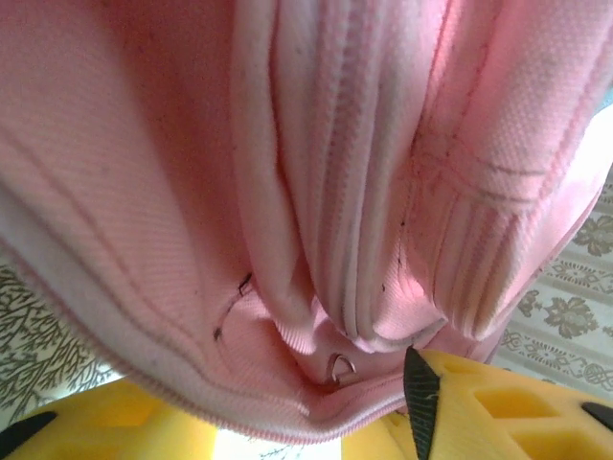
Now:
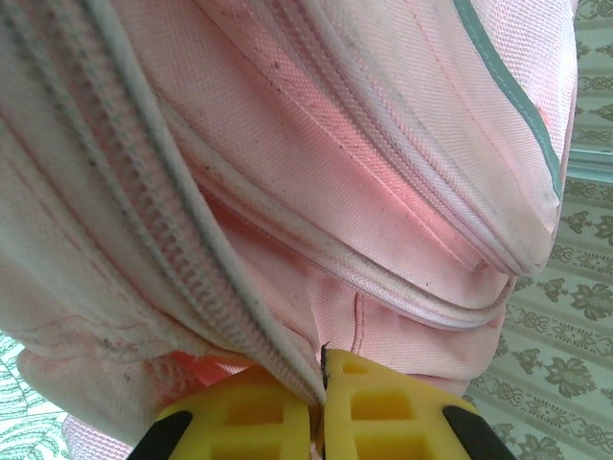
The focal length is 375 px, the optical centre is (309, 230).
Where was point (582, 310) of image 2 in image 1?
[586, 246]
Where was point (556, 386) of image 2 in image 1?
[556, 328]
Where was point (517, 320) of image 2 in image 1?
hidden
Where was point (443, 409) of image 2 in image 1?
on the gripper
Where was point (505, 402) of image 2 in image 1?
[502, 348]
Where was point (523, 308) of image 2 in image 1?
hidden
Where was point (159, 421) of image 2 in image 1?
on the gripper
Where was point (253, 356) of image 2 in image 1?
moved
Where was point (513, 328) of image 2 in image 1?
hidden
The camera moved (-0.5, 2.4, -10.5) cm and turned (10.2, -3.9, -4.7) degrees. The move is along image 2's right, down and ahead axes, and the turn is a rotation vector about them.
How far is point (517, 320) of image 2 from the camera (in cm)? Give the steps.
Same point in image 1: hidden, so can't triangulate
Estimated depth ≈ 70.3 cm
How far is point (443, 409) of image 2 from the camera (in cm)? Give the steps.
Same point in image 1: it moves with the camera, so can't triangulate
Estimated depth ≈ 6.3 cm
